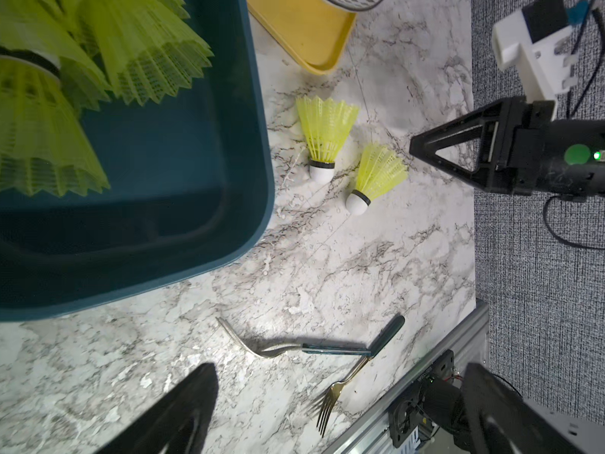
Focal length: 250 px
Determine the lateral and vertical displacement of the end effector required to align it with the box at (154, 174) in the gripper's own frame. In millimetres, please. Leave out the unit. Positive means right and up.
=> -133, 39
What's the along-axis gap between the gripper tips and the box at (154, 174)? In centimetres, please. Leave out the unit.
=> 12.2
